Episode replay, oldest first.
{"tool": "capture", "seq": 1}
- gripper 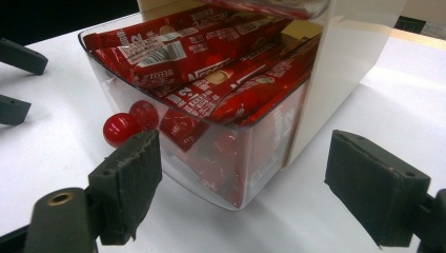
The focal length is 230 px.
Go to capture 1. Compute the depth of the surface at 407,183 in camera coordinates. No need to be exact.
6 cm
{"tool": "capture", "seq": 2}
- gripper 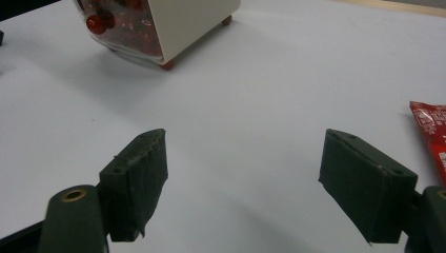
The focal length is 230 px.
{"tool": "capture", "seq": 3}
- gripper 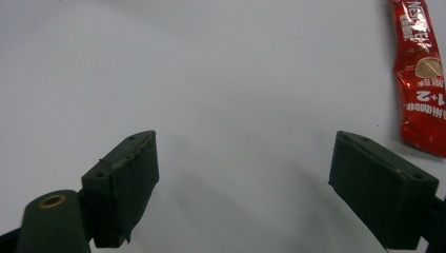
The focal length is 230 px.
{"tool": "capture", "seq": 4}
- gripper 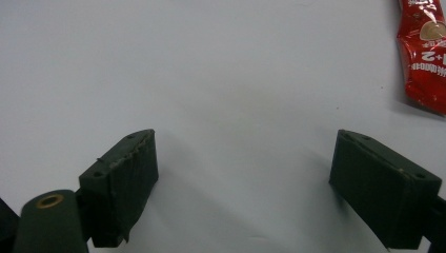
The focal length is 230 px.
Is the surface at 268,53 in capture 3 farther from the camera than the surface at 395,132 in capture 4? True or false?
True
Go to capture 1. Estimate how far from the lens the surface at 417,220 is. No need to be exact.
6 cm
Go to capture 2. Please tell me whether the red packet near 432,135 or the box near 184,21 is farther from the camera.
The box
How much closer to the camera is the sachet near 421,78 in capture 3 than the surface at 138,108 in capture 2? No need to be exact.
9 cm
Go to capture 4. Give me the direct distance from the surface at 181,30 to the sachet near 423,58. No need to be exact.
14 cm
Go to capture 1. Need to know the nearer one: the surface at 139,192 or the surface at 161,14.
The surface at 139,192
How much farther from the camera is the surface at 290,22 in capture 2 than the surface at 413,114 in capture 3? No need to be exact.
19 cm
